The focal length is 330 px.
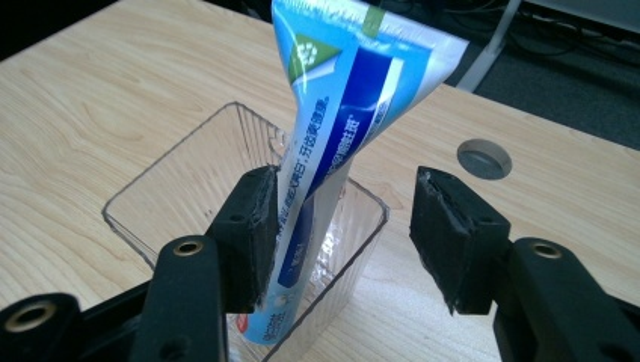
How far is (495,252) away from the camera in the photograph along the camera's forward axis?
0.236 feet

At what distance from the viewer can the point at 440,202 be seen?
0.08 meters

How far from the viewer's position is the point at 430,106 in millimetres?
347

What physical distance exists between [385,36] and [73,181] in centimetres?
32.1

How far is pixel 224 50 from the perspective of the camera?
16.12 inches

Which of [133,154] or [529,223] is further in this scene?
[133,154]

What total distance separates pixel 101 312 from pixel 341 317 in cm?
18.9

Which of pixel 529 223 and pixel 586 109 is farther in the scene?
pixel 586 109

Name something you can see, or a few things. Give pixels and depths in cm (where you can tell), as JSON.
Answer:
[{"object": "toothpaste tube", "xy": [343, 127], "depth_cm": 9.6}, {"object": "clear bin", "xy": [162, 198]}]

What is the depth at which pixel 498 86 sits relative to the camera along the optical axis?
4.407ft

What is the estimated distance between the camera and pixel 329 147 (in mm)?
99

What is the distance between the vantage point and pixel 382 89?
0.09 metres

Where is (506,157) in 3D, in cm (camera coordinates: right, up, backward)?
(17.7, 2.2, -30.9)

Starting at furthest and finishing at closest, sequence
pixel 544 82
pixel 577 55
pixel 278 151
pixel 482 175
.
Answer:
pixel 577 55, pixel 544 82, pixel 482 175, pixel 278 151

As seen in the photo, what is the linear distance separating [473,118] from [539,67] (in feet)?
4.63

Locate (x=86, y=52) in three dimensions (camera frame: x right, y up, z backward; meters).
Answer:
(-0.295, 0.163, -0.413)

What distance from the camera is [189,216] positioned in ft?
0.67

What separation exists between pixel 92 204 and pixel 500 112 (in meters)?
0.40
